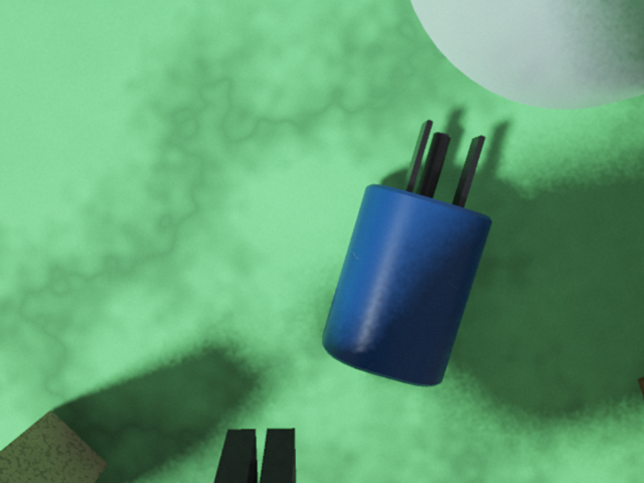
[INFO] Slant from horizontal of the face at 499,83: 89 deg
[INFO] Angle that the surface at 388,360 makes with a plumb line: 90 deg
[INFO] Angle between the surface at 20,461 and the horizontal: 90 deg
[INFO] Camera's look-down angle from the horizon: 85 deg
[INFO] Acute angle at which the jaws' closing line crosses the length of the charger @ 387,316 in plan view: 73 deg
